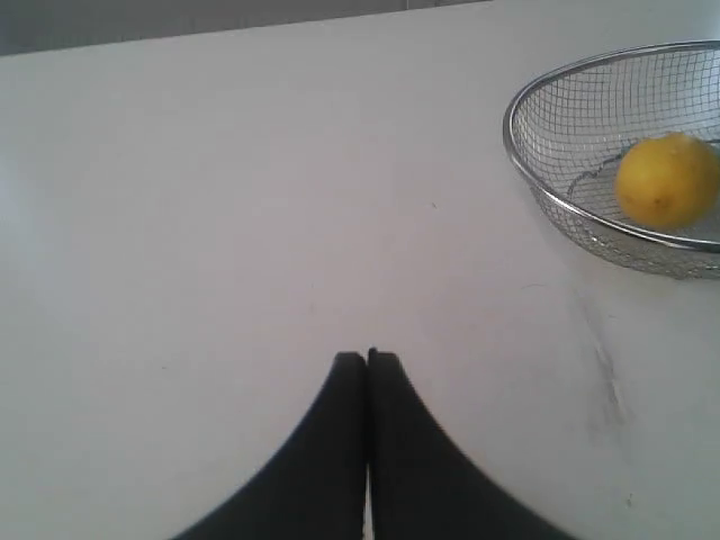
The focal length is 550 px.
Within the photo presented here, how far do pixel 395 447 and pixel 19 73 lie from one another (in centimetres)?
64.3

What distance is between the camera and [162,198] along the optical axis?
1.324 feet

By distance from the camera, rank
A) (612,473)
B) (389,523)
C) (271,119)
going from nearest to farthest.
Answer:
1. (389,523)
2. (612,473)
3. (271,119)

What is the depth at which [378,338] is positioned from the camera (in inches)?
11.88

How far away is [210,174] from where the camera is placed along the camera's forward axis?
42.3cm

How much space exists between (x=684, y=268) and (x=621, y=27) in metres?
0.380

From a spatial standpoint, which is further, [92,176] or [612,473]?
[92,176]

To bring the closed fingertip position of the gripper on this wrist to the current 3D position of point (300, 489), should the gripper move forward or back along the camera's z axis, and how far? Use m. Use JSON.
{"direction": "back", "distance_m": 0.051}

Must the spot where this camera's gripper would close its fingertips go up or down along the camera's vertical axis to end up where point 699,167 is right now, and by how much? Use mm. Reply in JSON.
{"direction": "up", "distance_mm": 76}

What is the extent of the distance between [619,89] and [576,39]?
19.6cm

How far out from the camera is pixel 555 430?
0.851ft

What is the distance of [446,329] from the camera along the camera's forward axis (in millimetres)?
303

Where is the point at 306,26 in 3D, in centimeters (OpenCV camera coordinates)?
(-6.0, -25.2, 64.1)

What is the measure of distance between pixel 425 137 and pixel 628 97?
15.0cm

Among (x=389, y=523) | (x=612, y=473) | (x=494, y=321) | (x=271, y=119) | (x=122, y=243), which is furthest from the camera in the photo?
(x=271, y=119)

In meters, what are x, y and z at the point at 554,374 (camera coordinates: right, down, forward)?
(0.098, 0.065, 0.280)

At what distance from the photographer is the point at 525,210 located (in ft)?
1.217

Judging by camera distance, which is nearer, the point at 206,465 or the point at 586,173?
the point at 206,465

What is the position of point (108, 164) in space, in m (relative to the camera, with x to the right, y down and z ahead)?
(-0.197, -0.063, 0.440)

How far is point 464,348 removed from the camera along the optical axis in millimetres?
293

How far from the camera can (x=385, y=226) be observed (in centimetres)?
36.9

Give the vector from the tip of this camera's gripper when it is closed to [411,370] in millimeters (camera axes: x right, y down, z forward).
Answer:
(25, 33, 165)

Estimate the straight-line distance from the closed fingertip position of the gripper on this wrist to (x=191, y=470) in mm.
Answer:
167

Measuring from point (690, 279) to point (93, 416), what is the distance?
1.101 feet

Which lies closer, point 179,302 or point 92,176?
point 179,302

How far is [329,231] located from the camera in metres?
0.371

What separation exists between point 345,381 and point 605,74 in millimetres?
381
